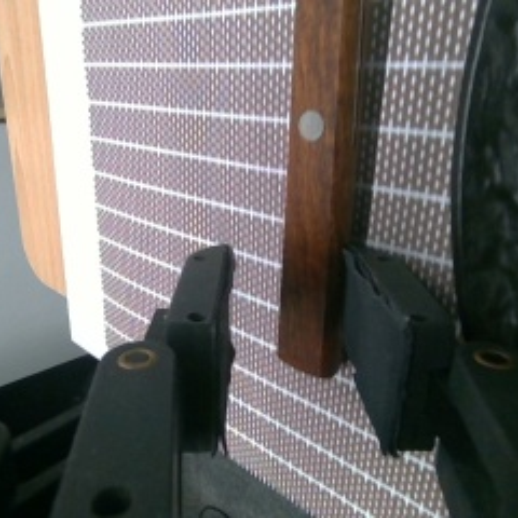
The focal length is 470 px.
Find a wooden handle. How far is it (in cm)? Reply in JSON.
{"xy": [326, 50], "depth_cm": 9.1}
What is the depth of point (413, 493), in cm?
11.6
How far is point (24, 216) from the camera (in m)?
0.285
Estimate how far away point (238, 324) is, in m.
0.144
